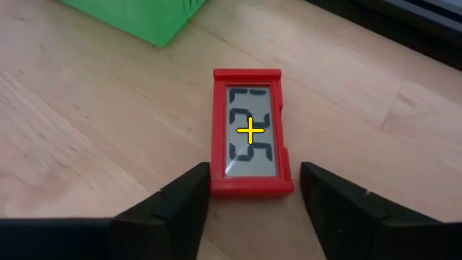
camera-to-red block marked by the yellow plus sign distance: 113 mm
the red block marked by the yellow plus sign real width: 33 mm
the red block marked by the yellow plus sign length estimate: 64 mm
